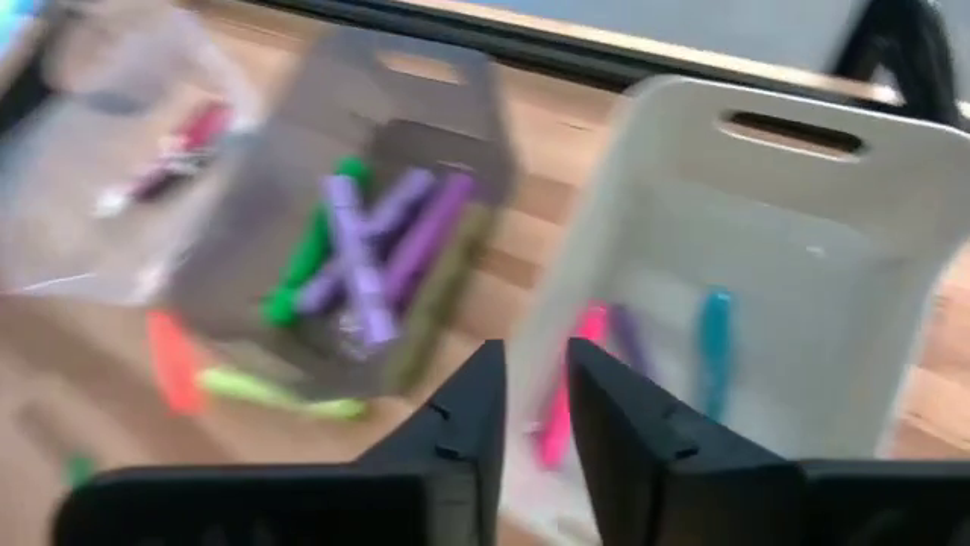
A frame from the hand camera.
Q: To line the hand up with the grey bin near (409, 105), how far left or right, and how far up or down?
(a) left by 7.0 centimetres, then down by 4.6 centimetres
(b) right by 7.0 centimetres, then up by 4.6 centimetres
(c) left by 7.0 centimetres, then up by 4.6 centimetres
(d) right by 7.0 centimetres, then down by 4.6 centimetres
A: c
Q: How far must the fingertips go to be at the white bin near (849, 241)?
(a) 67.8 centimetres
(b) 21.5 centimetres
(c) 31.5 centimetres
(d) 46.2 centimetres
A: b
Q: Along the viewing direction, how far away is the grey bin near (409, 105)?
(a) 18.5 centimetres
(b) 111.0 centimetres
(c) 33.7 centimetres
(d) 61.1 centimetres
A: c
